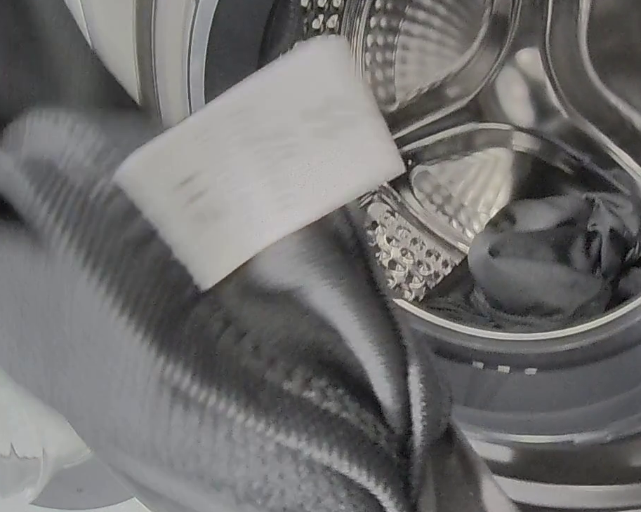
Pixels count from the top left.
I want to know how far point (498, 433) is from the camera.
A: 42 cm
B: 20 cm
B
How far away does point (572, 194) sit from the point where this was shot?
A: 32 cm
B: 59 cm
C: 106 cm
A
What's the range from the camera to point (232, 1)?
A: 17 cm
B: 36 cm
A
